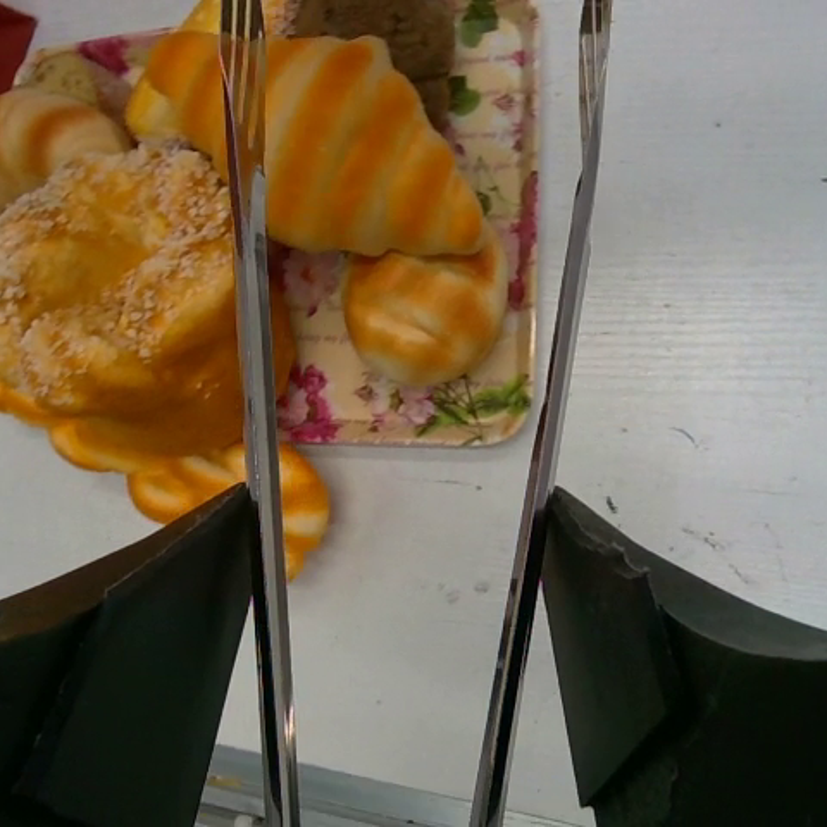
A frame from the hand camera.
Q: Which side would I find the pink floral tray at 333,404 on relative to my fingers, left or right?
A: left
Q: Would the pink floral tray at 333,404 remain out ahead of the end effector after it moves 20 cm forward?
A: no
